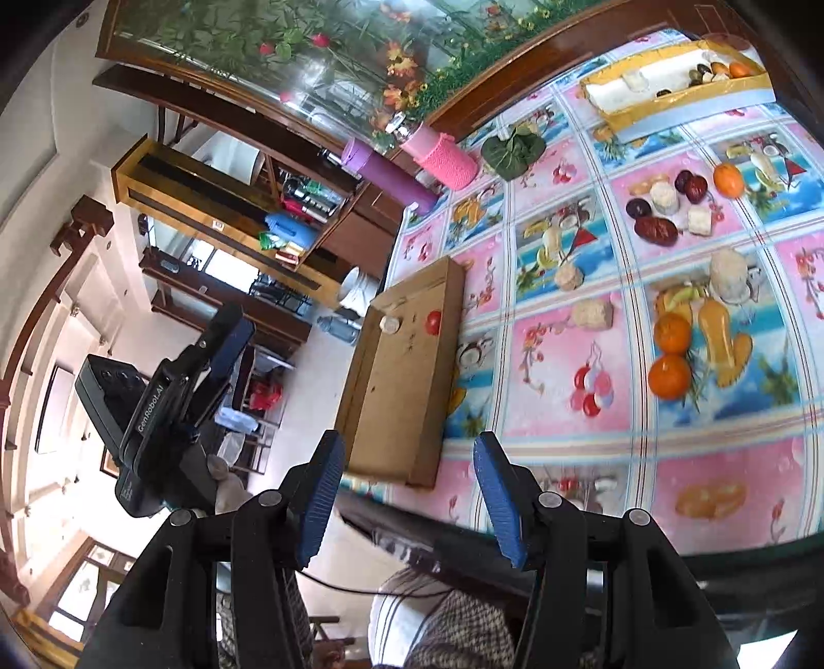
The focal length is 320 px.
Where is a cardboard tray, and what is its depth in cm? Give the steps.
Location: (402, 386)
Edges: (379, 481), (420, 269)
Apparent span = sqrt((420 - 379)**2 + (481 - 269)**2) = 216 px
True span ~ 31.3 cm
Depth = focal length * true span / apparent span = 320 * 31.3 / 216 = 46.4 cm
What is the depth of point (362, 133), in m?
1.33
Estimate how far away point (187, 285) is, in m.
3.15
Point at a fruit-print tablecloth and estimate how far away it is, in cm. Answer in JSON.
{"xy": [566, 442], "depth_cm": 22.8}
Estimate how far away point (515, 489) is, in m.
0.08
